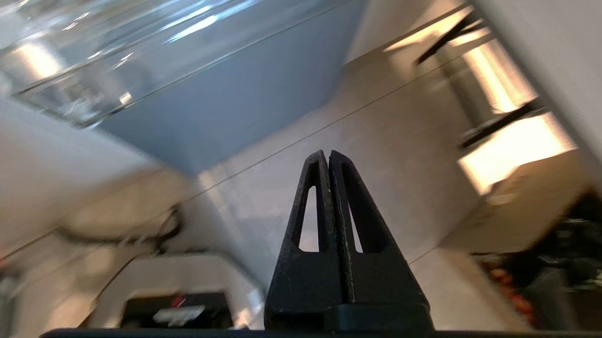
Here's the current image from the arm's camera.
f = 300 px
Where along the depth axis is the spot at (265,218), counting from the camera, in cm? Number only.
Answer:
107.2
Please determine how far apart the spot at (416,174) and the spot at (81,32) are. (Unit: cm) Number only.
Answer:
101.5
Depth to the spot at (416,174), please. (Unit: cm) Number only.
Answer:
108.9
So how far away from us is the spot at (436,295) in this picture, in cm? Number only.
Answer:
110.7
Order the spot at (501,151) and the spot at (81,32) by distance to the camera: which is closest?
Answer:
spot at (81,32)
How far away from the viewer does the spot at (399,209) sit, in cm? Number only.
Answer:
107.5
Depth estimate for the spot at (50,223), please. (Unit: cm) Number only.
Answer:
100.7
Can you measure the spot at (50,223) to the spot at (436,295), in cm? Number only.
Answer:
137.5
